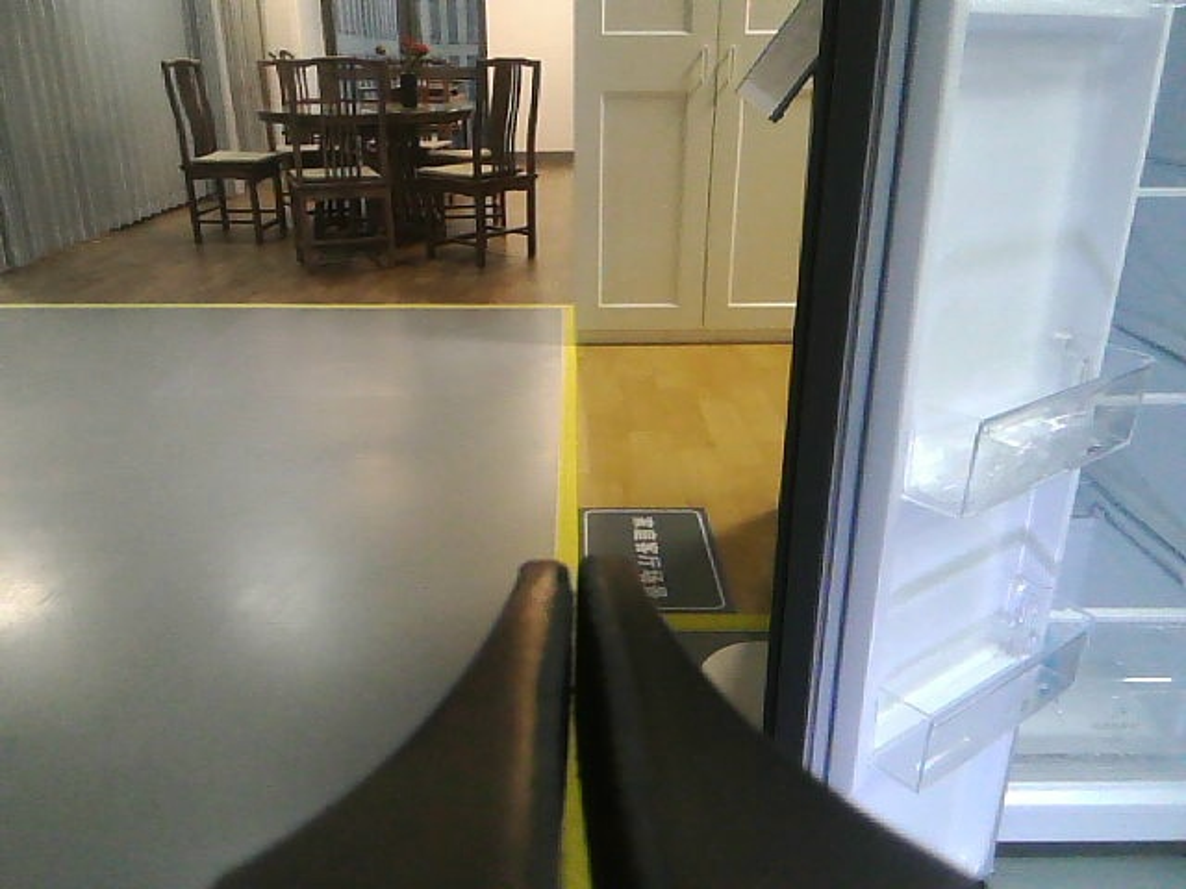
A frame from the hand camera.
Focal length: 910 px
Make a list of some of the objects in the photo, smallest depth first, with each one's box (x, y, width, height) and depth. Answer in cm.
open white refrigerator: [767, 0, 419, 876]; 95.4 cm
cream cabinet: [576, 0, 234, 341]; 354.3 cm

